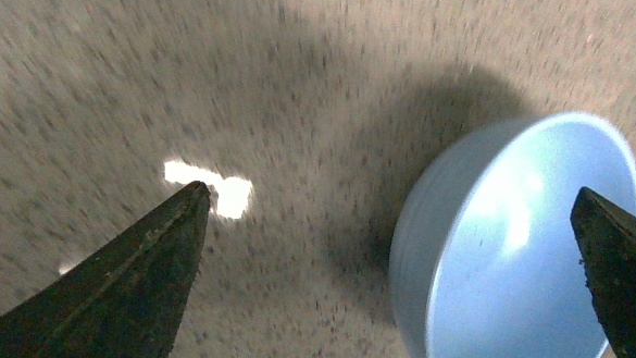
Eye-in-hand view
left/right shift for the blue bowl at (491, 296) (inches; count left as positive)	-2.4
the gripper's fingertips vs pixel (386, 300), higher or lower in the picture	higher
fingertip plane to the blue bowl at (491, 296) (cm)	6.0
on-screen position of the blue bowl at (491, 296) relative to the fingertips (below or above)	below
